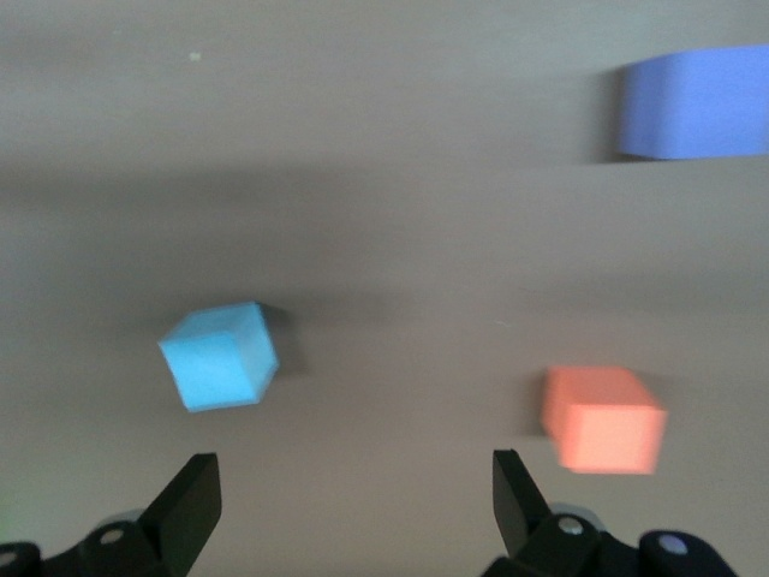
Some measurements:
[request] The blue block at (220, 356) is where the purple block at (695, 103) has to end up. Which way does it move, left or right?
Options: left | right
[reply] left
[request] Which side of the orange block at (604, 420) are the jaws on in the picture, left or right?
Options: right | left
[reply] left
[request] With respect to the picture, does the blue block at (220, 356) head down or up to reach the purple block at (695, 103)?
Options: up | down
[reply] up
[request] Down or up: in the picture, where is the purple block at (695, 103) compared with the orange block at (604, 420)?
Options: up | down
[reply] up
